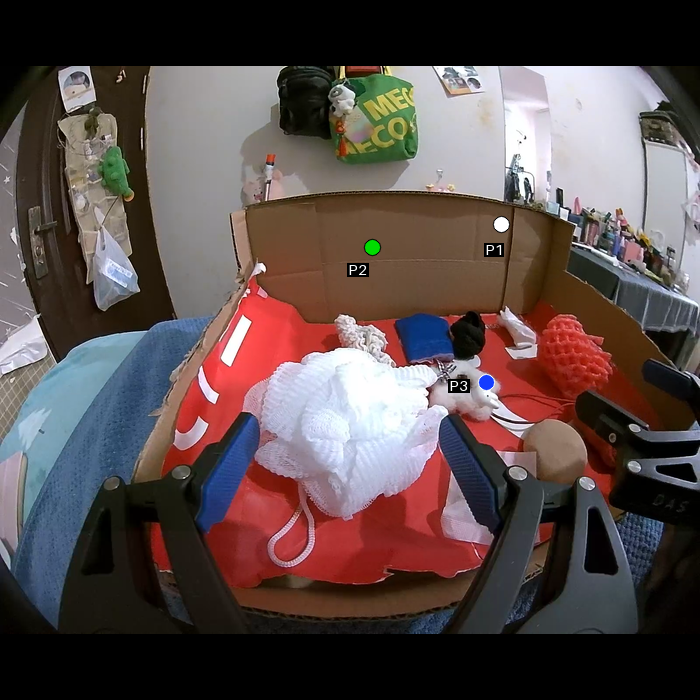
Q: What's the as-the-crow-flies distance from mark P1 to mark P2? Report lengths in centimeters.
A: About 14.7 cm
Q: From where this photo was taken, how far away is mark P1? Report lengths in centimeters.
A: About 23.6 cm
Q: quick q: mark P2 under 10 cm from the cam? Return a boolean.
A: False
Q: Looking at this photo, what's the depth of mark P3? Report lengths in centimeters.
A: About 18.1 cm
